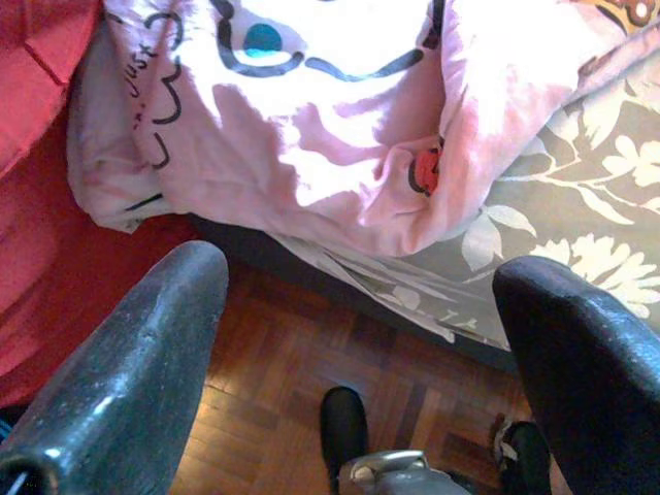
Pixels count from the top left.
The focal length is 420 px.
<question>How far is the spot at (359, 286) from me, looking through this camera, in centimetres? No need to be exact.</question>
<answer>Maybe 44 centimetres.</answer>
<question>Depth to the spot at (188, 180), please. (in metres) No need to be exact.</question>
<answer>It's about 0.32 metres away.</answer>
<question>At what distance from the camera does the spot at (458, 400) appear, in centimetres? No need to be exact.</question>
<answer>Looks like 66 centimetres.</answer>
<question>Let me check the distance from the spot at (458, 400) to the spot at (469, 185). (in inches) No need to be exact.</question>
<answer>Straight line: 21 inches.</answer>
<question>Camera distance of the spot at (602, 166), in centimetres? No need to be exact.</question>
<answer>30 centimetres or so.</answer>
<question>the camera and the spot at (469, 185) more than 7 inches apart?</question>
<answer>yes</answer>
